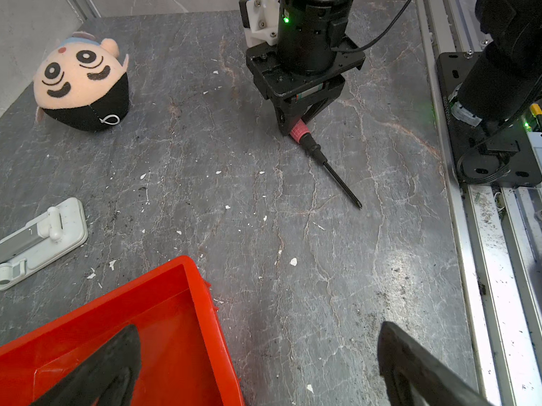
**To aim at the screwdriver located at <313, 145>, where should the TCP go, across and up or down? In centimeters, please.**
Translate 7.1 centimeters to the right and 1.5 centimeters up.

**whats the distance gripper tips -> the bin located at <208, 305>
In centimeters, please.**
The gap is 10.2 centimeters.

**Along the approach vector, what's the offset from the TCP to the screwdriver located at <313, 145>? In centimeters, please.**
Around 23.4 centimeters to go.

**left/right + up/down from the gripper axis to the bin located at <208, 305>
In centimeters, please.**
In the gripper frame, pointing the fingers straight at the bin located at <208, 305> calls for a shift of 3.8 centimeters to the left and 6.1 centimeters down.

